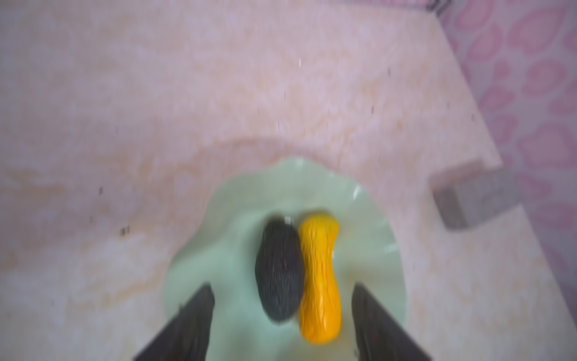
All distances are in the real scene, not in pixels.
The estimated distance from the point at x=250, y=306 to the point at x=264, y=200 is 106 millimeters.
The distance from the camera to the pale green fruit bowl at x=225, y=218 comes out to 184 millimeters.
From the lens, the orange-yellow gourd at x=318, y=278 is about 200 millimeters away.
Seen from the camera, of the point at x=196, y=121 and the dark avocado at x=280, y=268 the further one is the point at x=196, y=121.
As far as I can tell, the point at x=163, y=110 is 240 millimeters from the camera.
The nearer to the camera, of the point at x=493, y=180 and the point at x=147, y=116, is the point at x=147, y=116.
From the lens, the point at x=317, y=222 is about 220 millimeters away.
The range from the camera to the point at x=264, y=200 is 213 millimeters.
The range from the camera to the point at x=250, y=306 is 213 millimeters.
